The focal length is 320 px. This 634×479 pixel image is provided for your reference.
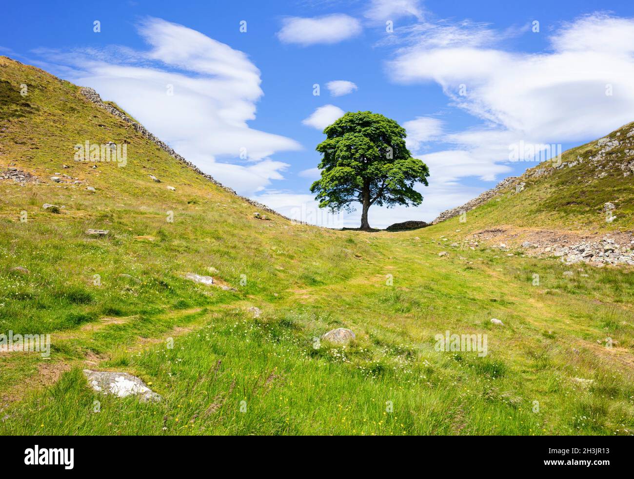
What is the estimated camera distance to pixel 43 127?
4228 centimetres

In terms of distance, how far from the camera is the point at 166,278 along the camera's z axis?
523 inches

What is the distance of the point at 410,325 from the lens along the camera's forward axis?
42.4ft

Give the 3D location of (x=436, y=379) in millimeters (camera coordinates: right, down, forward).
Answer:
(2953, 3478, 7941)

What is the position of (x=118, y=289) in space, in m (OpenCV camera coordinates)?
(-6.95, 1.75, 11.25)

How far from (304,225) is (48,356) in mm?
32492

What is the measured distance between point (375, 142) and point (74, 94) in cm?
5203

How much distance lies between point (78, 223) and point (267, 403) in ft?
60.1

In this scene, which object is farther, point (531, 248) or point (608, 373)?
point (531, 248)

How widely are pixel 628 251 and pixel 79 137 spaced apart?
203 feet

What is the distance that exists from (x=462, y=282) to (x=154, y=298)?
62.1 ft

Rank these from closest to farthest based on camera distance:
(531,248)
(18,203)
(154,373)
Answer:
(154,373) → (18,203) → (531,248)

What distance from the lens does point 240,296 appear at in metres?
14.6

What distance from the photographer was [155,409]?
490 cm

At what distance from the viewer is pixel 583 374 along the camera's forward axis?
9258 mm

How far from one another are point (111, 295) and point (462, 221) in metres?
47.0

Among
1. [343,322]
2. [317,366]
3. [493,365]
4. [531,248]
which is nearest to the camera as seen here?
[317,366]

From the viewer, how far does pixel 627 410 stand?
7113 mm

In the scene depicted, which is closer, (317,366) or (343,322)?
(317,366)

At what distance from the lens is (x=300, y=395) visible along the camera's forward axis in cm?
598

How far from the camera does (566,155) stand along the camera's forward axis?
166ft

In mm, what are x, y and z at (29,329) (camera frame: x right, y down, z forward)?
(-6993, 2195, 7801)

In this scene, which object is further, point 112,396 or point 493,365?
point 493,365
